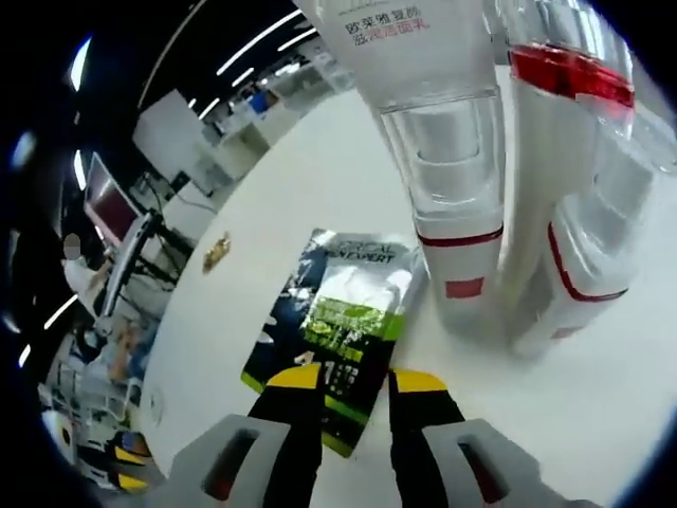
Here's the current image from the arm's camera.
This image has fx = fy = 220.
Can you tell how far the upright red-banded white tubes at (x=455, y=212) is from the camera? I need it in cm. 5.9 cm
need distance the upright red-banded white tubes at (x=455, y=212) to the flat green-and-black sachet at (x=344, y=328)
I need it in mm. 109 mm
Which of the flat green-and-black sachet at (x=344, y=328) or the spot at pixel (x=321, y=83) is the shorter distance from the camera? the flat green-and-black sachet at (x=344, y=328)
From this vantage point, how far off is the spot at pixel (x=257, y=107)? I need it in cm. 202.2 cm
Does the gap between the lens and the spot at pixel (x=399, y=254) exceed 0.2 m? no
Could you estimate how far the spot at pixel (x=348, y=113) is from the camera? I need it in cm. 45.1 cm
